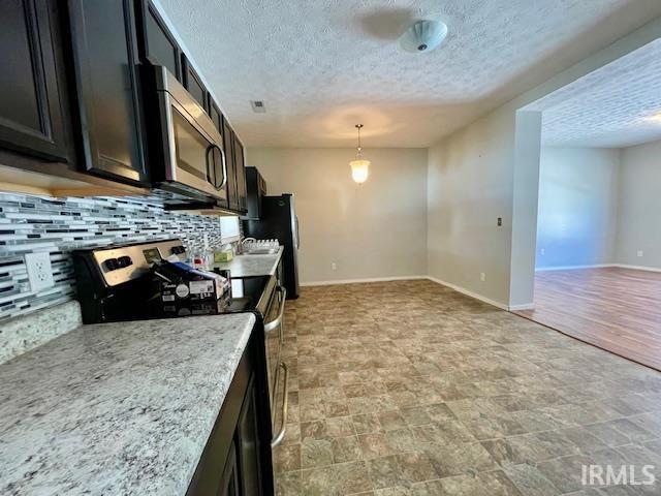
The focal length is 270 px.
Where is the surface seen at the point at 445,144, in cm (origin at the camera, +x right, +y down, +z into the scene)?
(193, -174, 457)

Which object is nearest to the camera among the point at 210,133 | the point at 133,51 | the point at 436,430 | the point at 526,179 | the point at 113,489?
the point at 113,489

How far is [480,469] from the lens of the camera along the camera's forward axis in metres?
1.28

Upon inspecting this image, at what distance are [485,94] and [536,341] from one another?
2583 mm

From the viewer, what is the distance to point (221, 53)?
2117mm

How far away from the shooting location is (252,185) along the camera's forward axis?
348 cm

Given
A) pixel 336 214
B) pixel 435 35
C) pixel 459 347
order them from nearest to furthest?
pixel 435 35 → pixel 459 347 → pixel 336 214

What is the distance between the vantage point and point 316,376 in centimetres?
205

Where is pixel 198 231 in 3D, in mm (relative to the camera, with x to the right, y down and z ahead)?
(-1153, -140, 2387)

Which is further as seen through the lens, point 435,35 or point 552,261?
point 552,261

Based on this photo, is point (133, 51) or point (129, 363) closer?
point (129, 363)

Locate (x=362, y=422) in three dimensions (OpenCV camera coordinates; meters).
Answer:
(0.18, 1.01, 1.59)

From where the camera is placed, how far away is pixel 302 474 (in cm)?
128

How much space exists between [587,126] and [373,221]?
3.55m

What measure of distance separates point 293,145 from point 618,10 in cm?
380

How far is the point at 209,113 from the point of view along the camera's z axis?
1.73 meters

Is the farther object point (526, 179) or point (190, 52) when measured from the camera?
point (526, 179)

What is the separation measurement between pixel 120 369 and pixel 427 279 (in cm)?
510

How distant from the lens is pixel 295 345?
2.56 metres

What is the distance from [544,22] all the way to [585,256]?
604cm

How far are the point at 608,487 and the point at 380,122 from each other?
3.74m

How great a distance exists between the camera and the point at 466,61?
7.58 ft

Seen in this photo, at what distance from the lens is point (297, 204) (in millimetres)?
4902
